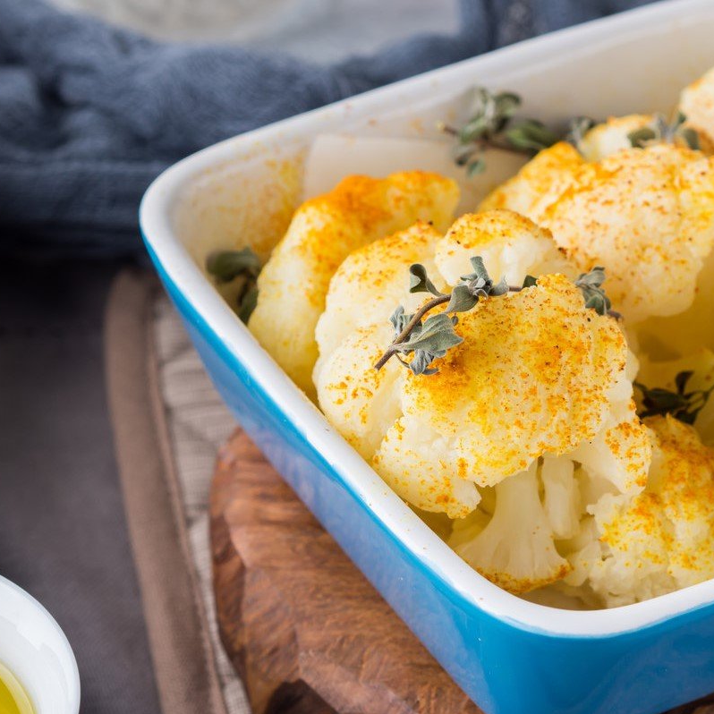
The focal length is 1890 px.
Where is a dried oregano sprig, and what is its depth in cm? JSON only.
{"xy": [458, 301], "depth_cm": 35.5}
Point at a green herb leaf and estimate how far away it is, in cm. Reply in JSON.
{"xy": [504, 131], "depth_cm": 45.2}
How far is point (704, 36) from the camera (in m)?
0.480
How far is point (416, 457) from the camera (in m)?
0.360
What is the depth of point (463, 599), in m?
0.347
